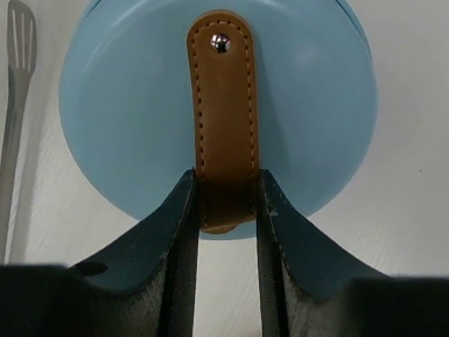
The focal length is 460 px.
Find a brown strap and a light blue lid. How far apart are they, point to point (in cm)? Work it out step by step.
Brown strap: at (219, 39), depth ≈ 13.7 cm
Light blue lid: at (126, 95), depth ≈ 15.0 cm
Difference in the image plane ≈ 3.5 cm
Depth difference = 15.0 − 13.7 = 1.3 cm
Distance = √(difference in the image plane² + depth difference²) = √(3.5² + 1.3²) = 3.7 cm
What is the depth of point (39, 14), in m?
0.381
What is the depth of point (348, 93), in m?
0.150
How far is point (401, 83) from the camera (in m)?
0.372
